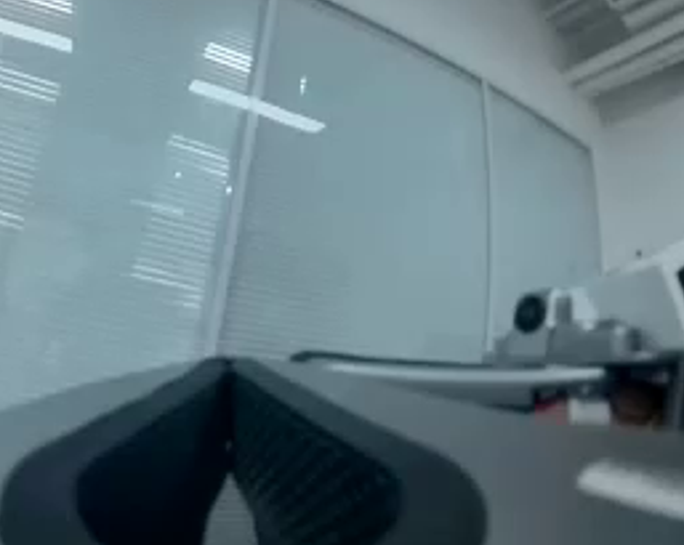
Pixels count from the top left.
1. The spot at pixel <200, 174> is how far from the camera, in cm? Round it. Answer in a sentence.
It's roughly 103 centimeters from the lens.
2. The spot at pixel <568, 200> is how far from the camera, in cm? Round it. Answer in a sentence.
It's roughly 210 centimeters from the lens.
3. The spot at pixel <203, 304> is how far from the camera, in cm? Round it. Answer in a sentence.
It's roughly 104 centimeters from the lens.
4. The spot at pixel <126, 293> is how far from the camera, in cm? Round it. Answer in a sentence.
It's roughly 92 centimeters from the lens.
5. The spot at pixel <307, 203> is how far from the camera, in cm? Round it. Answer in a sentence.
It's roughly 122 centimeters from the lens.
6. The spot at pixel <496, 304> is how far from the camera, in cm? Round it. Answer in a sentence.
It's roughly 171 centimeters from the lens.
